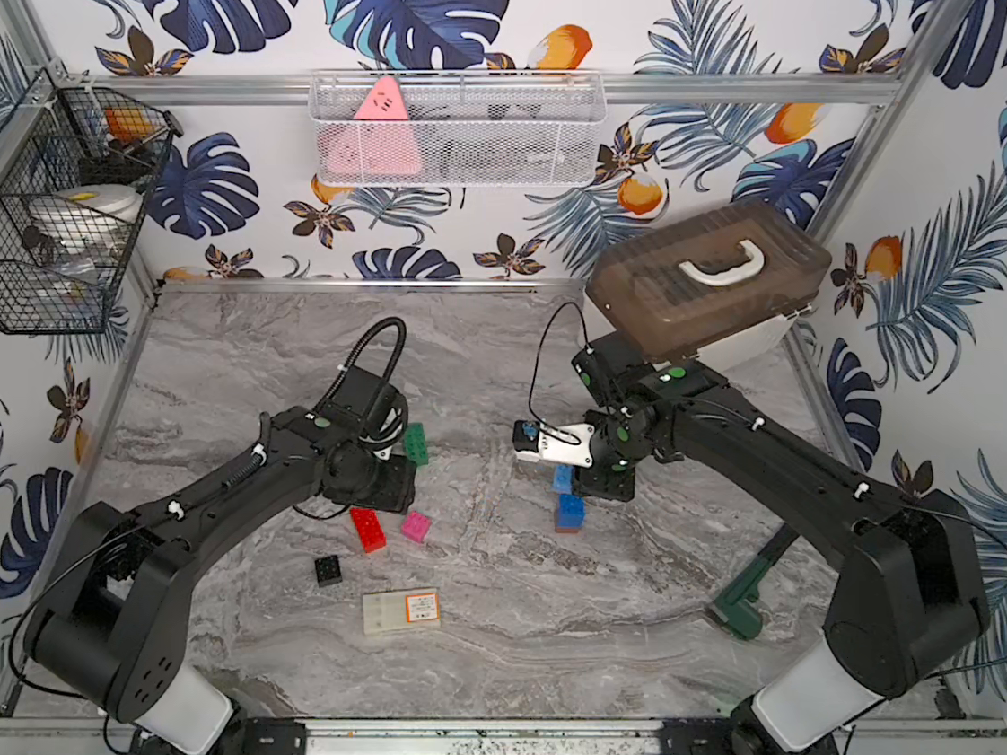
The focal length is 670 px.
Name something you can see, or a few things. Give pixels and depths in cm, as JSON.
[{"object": "brown lidded storage box", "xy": [673, 288], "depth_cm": 94.4}, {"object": "dark green plastic piece", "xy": [736, 606], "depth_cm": 85.7}, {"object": "black small lego brick", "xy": [328, 569], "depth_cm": 88.5}]
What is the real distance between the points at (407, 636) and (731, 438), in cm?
49.4
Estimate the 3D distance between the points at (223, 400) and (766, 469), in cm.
81.9
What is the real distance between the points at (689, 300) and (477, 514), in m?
0.426
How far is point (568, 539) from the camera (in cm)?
93.1
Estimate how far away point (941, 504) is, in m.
0.473
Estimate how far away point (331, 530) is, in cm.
94.4
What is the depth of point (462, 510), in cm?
95.9
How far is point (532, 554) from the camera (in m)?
0.919
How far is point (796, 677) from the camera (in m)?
0.588
